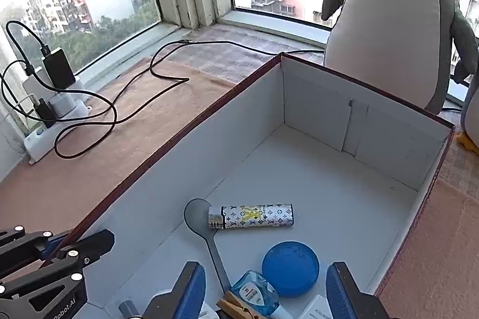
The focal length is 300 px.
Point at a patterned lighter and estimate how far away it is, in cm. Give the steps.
Pixel: (251, 217)
Edges: (208, 218), (293, 214)
Apparent size = √((293 − 208)² + (218 − 214)²) = 85 px
Real size ≈ 8.1 cm
Distance = focal length × real size ÷ apparent size = 300 × 8.1 ÷ 85 = 28.6 cm
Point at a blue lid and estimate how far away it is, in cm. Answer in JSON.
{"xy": [290, 267], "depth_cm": 24.5}
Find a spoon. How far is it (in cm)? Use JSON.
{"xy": [205, 231], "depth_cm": 27.4}
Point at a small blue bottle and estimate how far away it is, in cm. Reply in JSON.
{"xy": [256, 293], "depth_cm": 22.6}
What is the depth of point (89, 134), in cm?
38.7
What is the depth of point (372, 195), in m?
0.299
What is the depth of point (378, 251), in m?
0.263
